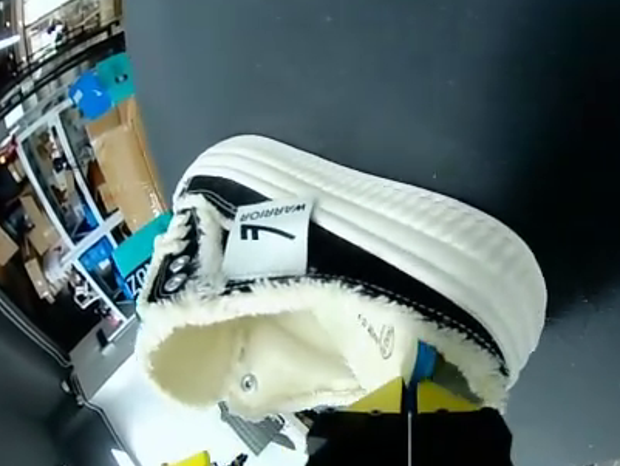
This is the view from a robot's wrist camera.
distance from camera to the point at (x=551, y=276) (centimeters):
8.8
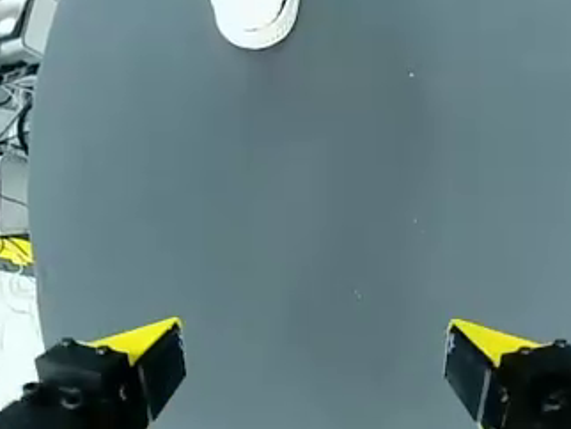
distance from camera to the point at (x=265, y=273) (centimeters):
33.7
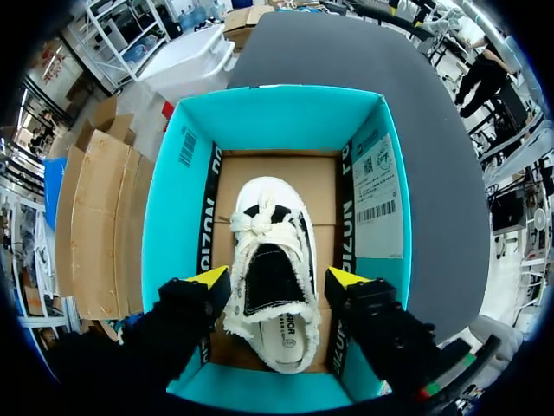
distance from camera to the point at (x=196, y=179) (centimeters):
20.2
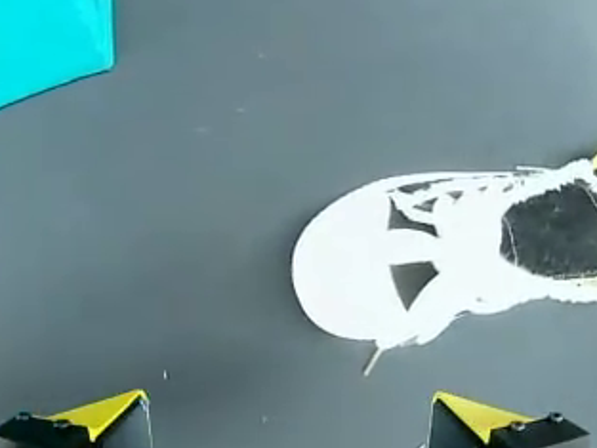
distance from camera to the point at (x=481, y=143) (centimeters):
29.4
